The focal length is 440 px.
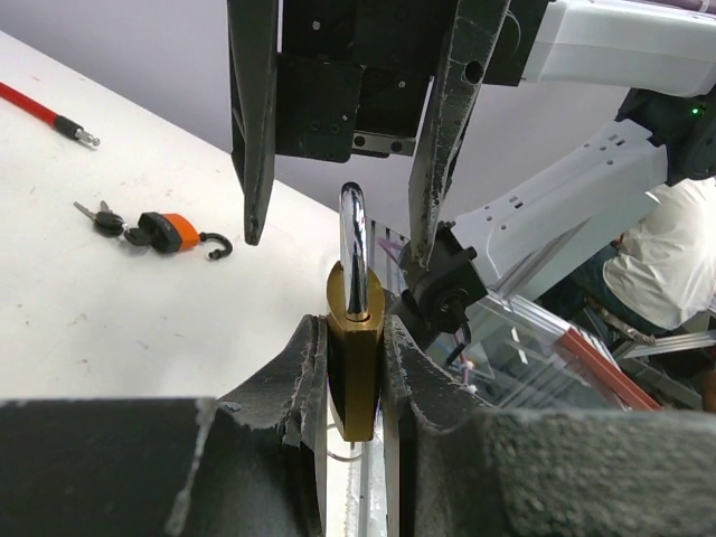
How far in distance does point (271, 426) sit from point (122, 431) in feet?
0.071

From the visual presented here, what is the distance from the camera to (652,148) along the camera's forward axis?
0.377 m

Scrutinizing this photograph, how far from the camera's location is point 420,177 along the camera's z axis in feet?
0.608

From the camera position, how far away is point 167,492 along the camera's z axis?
0.032 metres

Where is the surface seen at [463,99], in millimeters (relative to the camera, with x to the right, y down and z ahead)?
(42, -70, 175)

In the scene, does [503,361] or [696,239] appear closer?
[503,361]

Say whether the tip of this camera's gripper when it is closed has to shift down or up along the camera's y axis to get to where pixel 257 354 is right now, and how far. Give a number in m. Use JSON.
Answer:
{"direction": "down", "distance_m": 0.055}

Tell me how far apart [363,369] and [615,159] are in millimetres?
375

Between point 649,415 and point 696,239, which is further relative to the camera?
point 696,239

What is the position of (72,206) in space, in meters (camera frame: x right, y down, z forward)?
(-0.269, -0.062, 0.407)

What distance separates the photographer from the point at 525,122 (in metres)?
0.666

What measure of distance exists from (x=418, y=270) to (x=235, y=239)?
21.7 centimetres

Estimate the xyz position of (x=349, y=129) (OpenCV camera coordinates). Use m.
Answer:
(-0.004, -0.072, 0.218)

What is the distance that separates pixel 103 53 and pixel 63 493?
2.517ft

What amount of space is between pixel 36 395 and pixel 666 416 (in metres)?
0.333

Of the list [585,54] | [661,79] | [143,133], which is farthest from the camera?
[143,133]

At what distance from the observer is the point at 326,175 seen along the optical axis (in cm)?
72.5

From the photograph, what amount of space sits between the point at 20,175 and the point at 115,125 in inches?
6.99

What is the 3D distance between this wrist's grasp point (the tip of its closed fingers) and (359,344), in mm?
31

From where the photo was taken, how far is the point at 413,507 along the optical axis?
0.066 metres

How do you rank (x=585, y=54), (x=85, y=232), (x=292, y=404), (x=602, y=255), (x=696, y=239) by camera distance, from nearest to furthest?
1. (x=292, y=404)
2. (x=585, y=54)
3. (x=85, y=232)
4. (x=696, y=239)
5. (x=602, y=255)

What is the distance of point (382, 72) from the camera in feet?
0.688

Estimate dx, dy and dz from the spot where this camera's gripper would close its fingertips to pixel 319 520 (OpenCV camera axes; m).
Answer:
(-0.009, 0.038, -0.052)

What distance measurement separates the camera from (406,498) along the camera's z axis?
0.221 ft

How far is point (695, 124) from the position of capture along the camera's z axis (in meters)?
0.362

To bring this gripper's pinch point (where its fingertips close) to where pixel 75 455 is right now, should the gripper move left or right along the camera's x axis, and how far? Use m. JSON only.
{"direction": "left", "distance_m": 0.021}
